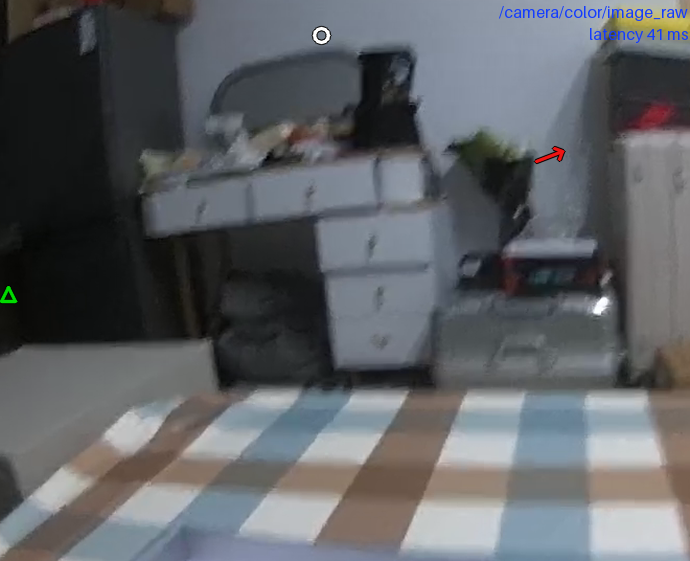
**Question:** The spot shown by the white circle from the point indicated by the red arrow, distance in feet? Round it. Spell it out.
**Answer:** three feet

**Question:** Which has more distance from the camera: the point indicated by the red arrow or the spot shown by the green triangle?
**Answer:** the spot shown by the green triangle

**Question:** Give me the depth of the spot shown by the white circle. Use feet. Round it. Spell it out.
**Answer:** seven feet

